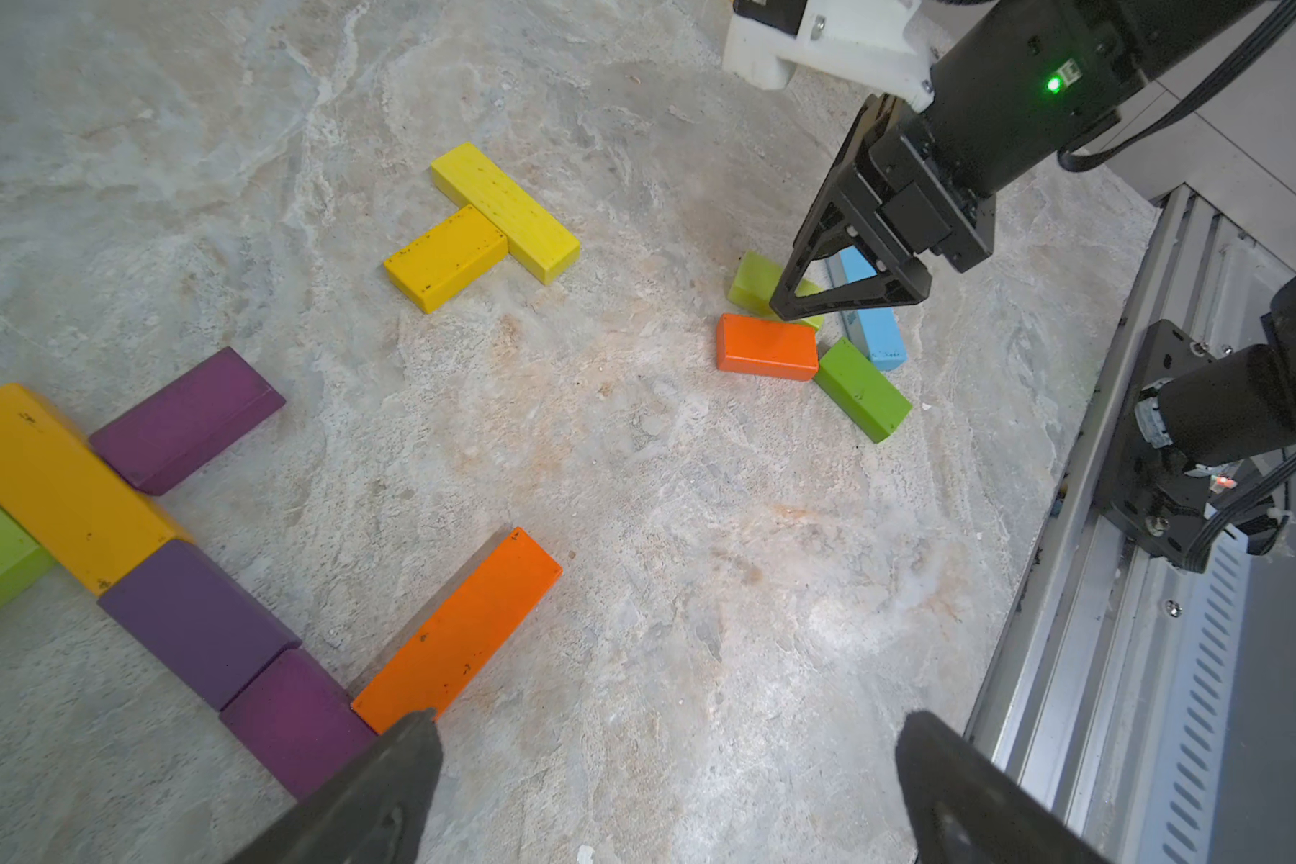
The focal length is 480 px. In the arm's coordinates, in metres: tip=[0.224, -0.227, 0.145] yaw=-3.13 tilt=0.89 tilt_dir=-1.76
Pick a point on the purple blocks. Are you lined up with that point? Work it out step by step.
Purple blocks: at (186, 420)
Where the gripper would land, going straight down: (602, 696)
Gap right in the picture ≈ -0.177 m
Gap up in the picture ≈ 0.100 m
Picture right, in the arm's axes = (cos(yaw), sin(yaw)) = (cos(-3.13), sin(-3.13)) = (-1.000, -0.012)
Picture up, in the arm's axes = (-sin(yaw), cos(yaw)) = (0.012, -1.000)
Move = gap right × picture right + gap up × picture up = -0.177 × (-1.000, -0.012) + 0.100 × (0.012, -1.000) = (0.178, -0.098) m
Goal = tip + move = (0.224, -0.227) + (0.178, -0.098) = (0.402, -0.325) m
Length of the move = √(0.178² + (-0.098)²) = 0.203 m
Lined up (within 0.02 m)? 0.203 ≥ 0.02, so no
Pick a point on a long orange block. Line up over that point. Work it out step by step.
Long orange block: at (461, 624)
Where the gripper would land, going straight down: (602, 696)
Gap right in the picture ≈ -0.061 m
Gap up in the picture ≈ 0.027 m
Picture right, in the arm's axes = (cos(yaw), sin(yaw)) = (cos(-3.13), sin(-3.13)) = (-1.000, -0.012)
Picture up, in the arm's axes = (-sin(yaw), cos(yaw)) = (0.012, -1.000)
Move = gap right × picture right + gap up × picture up = -0.061 × (-1.000, -0.012) + 0.027 × (0.012, -1.000) = (0.061, -0.026) m
Goal = tip + move = (0.224, -0.227) + (0.061, -0.026) = (0.285, -0.253) m
Length of the move = √(0.061² + (-0.026)²) = 0.066 m
Lined up before the move (within 0.02 m)? 0.066 ≥ 0.02, so no
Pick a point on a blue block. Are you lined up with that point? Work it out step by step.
Blue block: at (873, 328)
Where the gripper would land, going straight down: (602, 696)
Gap right in the picture ≈ 0.160 m
Gap up in the picture ≈ 0.197 m
Picture right, in the arm's axes = (cos(yaw), sin(yaw)) = (cos(-3.13), sin(-3.13)) = (-1.000, -0.012)
Picture up, in the arm's axes = (-sin(yaw), cos(yaw)) = (0.012, -1.000)
Move = gap right × picture right + gap up × picture up = 0.160 × (-1.000, -0.012) + 0.197 × (0.012, -1.000) = (-0.158, -0.199) m
Goal = tip + move = (0.224, -0.227) + (-0.158, -0.199) = (0.066, -0.426) m
Length of the move = √((-0.158)² + (-0.199)²) = 0.254 m
Lined up (within 0.02 m)? 0.254 ≥ 0.02, so no
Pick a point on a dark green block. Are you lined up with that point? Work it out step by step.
Dark green block: at (860, 388)
Where the gripper would land, going straight down: (602, 696)
Gap right in the picture ≈ 0.146 m
Gap up in the picture ≈ 0.155 m
Picture right, in the arm's axes = (cos(yaw), sin(yaw)) = (cos(-3.13), sin(-3.13)) = (-1.000, -0.012)
Picture up, in the arm's axes = (-sin(yaw), cos(yaw)) = (0.012, -1.000)
Move = gap right × picture right + gap up × picture up = 0.146 × (-1.000, -0.012) + 0.155 × (0.012, -1.000) = (-0.144, -0.157) m
Goal = tip + move = (0.224, -0.227) + (-0.144, -0.157) = (0.080, -0.384) m
Length of the move = √((-0.144)² + (-0.157)²) = 0.213 m
Lined up (within 0.02 m)? 0.213 ≥ 0.02, so no
